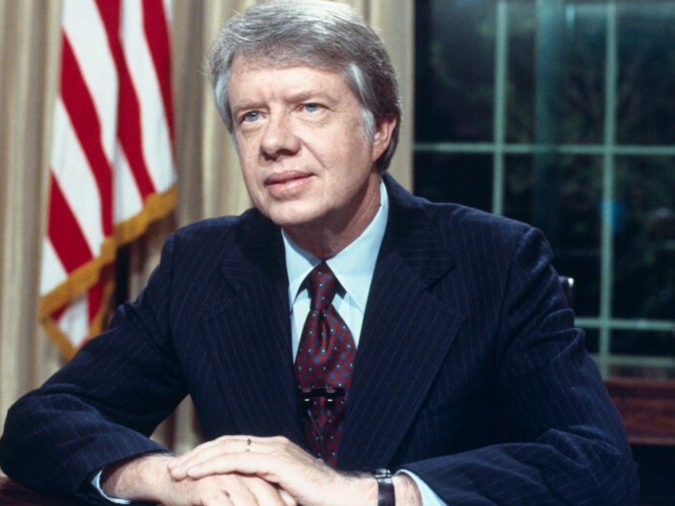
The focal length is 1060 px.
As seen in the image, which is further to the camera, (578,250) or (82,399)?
(578,250)

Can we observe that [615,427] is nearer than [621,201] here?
Yes

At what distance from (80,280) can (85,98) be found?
1.98 feet

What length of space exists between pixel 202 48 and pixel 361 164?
6.52 feet

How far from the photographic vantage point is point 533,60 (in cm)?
420

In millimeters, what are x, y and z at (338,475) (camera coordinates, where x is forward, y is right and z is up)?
(1526, 1, -320)

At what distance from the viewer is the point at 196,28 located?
3784mm

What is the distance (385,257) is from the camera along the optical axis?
1.95 m

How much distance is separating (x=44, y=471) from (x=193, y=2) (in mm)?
2481

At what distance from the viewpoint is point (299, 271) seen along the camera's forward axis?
2.03 meters

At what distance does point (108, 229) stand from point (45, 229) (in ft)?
0.75

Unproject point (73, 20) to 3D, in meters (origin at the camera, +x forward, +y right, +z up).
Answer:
(3.48, -0.88, 0.77)

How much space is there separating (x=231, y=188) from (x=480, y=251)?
6.33ft

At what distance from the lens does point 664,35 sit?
4.15m

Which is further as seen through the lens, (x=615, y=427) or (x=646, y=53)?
(x=646, y=53)

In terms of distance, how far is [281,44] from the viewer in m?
1.85

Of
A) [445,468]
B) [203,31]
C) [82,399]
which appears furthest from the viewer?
[203,31]

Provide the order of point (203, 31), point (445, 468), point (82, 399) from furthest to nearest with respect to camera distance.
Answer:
point (203, 31)
point (82, 399)
point (445, 468)

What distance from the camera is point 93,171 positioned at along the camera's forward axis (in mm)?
3490

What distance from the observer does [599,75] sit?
418 cm

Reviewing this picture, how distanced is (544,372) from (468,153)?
254cm

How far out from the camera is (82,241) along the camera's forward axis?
11.4 ft

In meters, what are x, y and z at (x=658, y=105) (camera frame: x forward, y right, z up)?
(4.18, 1.25, 0.57)
